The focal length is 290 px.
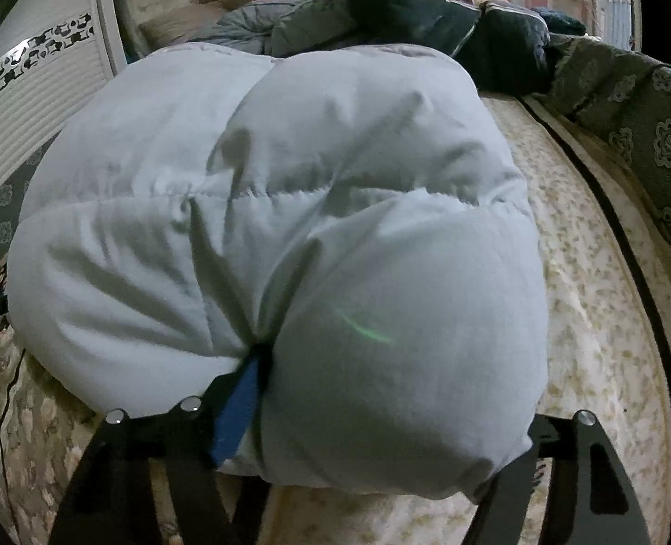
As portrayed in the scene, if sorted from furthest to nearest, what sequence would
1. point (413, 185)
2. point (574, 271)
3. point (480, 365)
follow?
point (574, 271) > point (413, 185) > point (480, 365)

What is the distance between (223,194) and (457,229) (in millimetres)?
85

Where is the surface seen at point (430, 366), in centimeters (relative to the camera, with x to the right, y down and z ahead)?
(2.4, 2.4, 6.7)

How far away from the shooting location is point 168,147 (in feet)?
0.34

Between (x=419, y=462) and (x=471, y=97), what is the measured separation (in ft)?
0.53

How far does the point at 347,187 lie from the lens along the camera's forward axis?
10.0 cm

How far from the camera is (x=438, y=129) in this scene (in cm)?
9.9

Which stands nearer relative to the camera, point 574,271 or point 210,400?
point 210,400

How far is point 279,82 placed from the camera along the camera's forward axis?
116 millimetres

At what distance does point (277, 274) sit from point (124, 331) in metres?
0.08

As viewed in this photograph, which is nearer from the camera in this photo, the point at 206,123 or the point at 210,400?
the point at 210,400

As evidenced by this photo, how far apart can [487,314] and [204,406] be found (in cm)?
8.6

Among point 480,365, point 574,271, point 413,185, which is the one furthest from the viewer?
point 574,271

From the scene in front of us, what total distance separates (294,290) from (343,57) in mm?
125

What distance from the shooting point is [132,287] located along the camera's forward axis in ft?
0.32

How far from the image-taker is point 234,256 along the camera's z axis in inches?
3.85

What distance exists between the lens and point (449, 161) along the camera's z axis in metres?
0.10

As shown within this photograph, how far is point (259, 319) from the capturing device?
0.329ft

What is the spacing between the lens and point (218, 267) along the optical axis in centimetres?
10.0

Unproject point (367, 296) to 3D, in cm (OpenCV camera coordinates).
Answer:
(0.9, 0.7, 8.0)

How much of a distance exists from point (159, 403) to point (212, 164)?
4.08 inches

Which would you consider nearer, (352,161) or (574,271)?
(352,161)

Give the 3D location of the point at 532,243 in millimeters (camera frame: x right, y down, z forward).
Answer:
(76, -11, 91)
